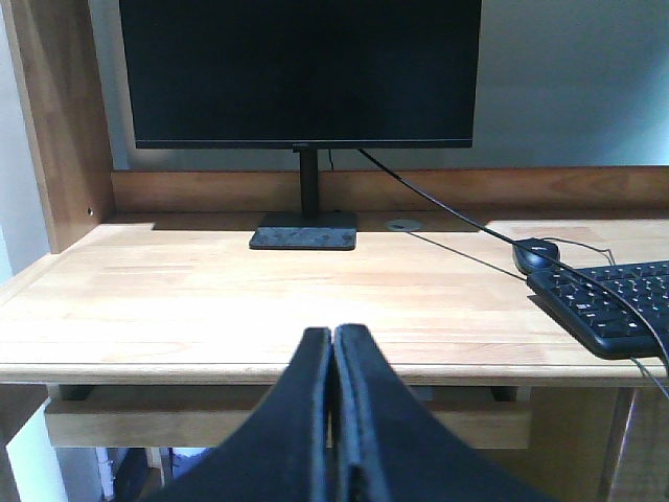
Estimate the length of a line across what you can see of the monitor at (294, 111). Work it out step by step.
Actual size ≈ 52.9 cm
Edge pixels: (132, 111), (474, 111)
Size in the image = 474 - 132 = 342 px
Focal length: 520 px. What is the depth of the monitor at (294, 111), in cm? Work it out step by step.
Distance = focal length × actual size / size in the image = 520 × 52.9 / 342 = 80.4 cm
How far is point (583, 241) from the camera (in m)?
0.848
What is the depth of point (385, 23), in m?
0.769
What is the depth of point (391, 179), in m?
0.990
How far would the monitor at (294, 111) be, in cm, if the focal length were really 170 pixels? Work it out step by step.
Distance = focal length × actual size / size in the image = 170 × 52.9 / 342 = 26.3 cm
